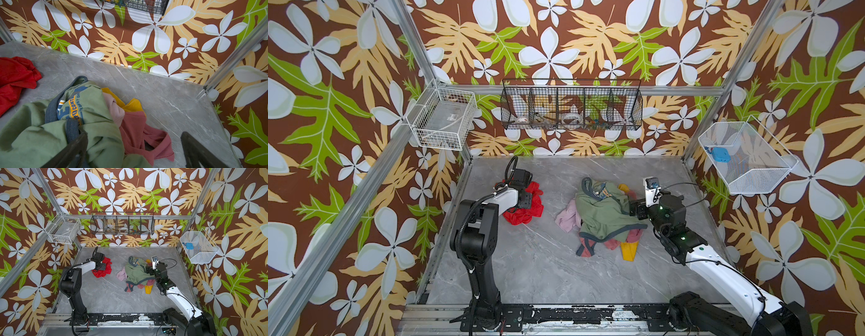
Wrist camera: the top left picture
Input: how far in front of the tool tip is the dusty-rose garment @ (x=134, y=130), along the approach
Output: 10.2 centimetres
